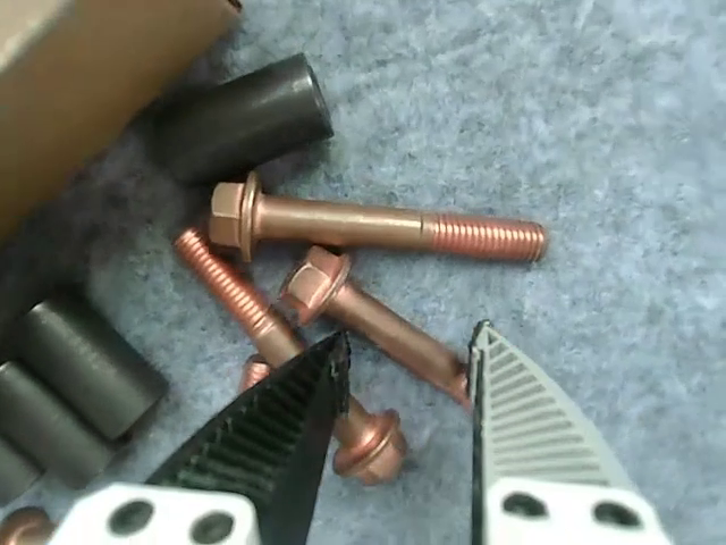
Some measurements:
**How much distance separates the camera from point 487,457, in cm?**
roughly 9 cm

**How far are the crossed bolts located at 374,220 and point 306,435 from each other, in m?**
roughly 0.05 m

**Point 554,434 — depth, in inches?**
roughly 4 in

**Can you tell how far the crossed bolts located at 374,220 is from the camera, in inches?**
roughly 4 in

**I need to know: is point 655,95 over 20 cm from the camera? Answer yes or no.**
no

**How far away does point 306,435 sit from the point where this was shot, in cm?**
roughly 10 cm

